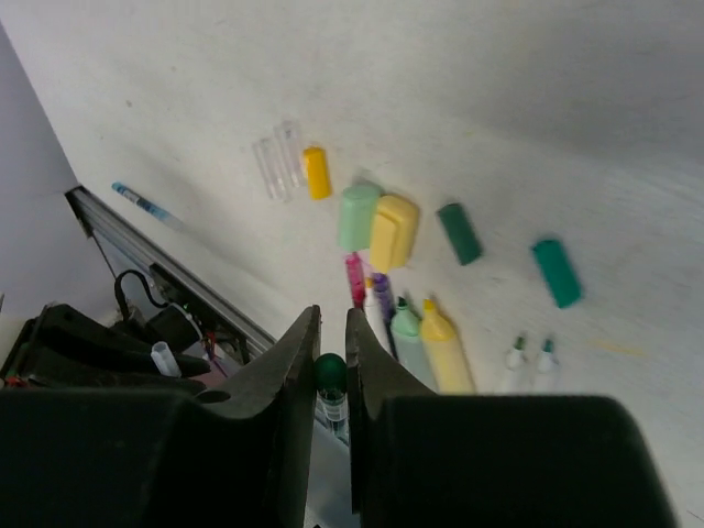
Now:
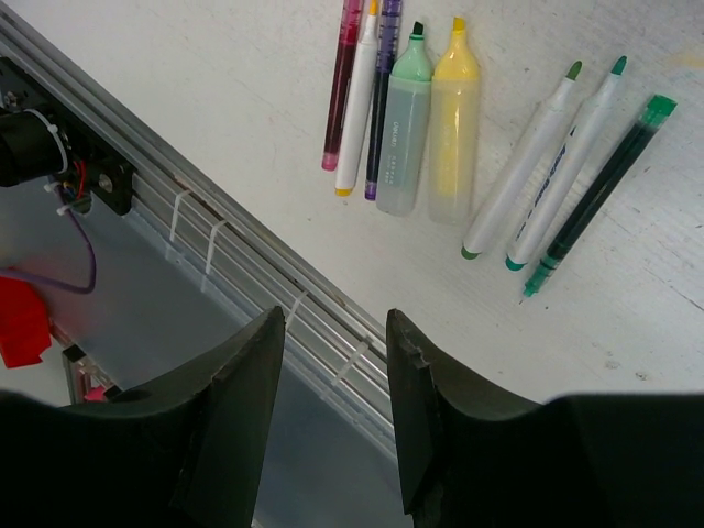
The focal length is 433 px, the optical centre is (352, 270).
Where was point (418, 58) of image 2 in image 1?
[407, 321]
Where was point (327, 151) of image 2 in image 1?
hidden
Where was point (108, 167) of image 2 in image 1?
[229, 340]
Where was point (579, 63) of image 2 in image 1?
[521, 339]
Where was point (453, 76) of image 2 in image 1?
[434, 338]
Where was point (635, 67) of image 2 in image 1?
[565, 343]
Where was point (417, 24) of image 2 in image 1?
[400, 298]
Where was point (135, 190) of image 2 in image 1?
[250, 350]
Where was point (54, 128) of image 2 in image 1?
[189, 315]
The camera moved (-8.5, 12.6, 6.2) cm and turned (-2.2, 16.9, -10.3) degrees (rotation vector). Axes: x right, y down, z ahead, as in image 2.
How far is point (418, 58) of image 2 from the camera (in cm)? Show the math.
In image 1: (407, 321)
Lens distortion: small
Corrected for the turn = (407, 321) rotated by (2.2, -16.9, 10.3) degrees = (270, 302)
Parallax in y = 302 - 58 = 244 px
Pixels from centre = 302 - 270 = 32 px
Depth = (focal length * move down - pixels from centre * move ahead) / parallax = (433 * 12.6 - 32 * 6.2) / 244 = (5455.8 - 198.4) / 244 = 5257.4 / 244 = 21.5 cm
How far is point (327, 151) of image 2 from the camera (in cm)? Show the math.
In image 1: hidden, so can't triangulate
Depth by eye ~ 27.4 cm
